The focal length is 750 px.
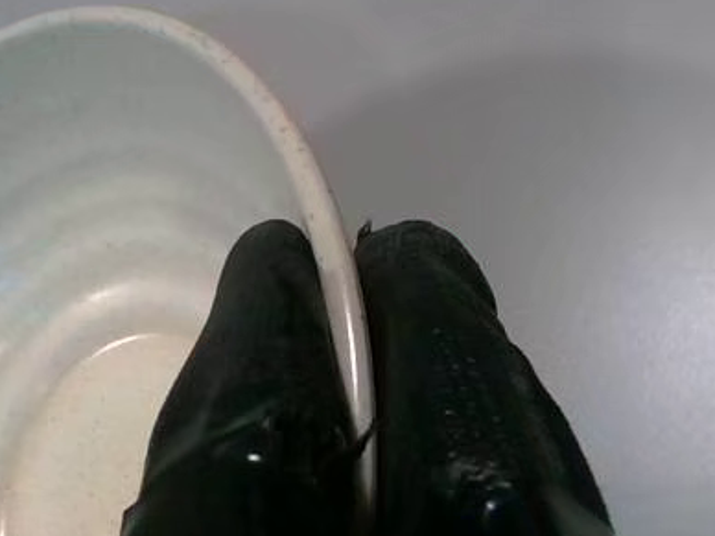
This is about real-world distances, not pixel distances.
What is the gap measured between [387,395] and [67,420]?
10.0cm

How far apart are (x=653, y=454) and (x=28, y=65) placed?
12.6cm

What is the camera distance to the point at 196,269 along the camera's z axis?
0.451 feet

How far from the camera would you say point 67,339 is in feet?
0.498

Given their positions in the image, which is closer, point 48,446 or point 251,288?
point 251,288

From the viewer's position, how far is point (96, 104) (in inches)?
5.19

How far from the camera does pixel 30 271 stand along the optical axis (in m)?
0.154

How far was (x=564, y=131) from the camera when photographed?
15.4 centimetres

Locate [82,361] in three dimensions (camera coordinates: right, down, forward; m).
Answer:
(-0.056, 0.019, 0.149)

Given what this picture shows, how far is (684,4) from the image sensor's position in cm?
15.4

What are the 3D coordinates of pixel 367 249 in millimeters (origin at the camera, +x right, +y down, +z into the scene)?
(1, -2, 84)

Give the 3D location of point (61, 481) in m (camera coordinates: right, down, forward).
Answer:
(-0.057, 0.041, 0.142)

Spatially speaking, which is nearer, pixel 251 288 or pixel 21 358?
pixel 251 288

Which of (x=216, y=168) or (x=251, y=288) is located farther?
(x=216, y=168)

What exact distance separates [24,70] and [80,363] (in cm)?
5.9

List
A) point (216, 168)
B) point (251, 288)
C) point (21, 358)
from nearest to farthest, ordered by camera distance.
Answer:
point (251, 288)
point (216, 168)
point (21, 358)

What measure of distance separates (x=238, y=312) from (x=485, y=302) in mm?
25

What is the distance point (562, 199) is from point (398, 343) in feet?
0.292

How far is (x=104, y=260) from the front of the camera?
0.489ft

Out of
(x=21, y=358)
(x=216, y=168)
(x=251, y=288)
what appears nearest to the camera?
(x=251, y=288)

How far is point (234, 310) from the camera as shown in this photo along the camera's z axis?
7.1 centimetres

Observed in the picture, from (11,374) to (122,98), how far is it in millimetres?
67

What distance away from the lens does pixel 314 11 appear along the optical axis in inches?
7.68
